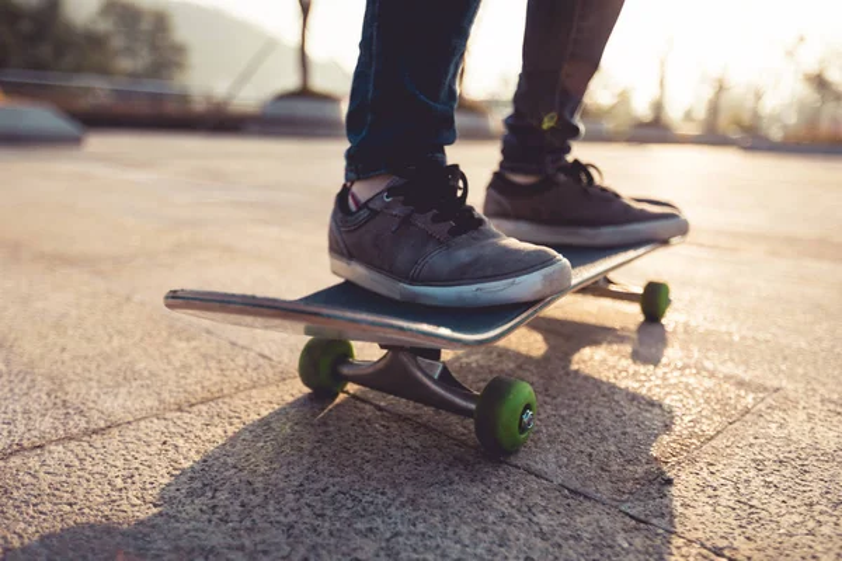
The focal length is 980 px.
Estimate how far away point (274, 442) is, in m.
0.92
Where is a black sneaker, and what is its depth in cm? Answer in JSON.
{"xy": [437, 247], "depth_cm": 97.9}
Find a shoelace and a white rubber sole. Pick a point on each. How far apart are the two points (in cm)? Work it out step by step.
Shoelace: at (437, 197), depth ≈ 101.4 cm
White rubber sole: at (459, 293), depth ≈ 96.1 cm
Gap across the image ≈ 10.1 cm
Depth gap = 101.4 - 96.1 = 5.3 cm
Total distance = √(gap across the image² + depth gap²) = √(10.1² + 5.3²) = 11.4 cm
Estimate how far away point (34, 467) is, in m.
0.86
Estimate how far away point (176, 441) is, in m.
0.92
